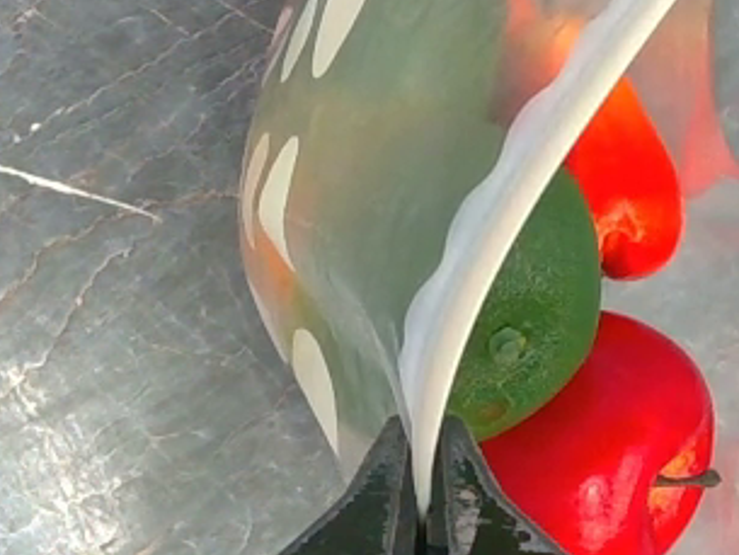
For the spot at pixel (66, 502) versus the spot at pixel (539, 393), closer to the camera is the spot at pixel (539, 393).
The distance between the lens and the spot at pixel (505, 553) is 9.0 centimeters.
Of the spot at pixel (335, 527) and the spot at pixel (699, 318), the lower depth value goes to the spot at pixel (335, 527).
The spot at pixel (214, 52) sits 33.6 centimeters from the camera.
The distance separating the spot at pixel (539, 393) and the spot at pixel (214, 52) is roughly 18.8 centimeters.
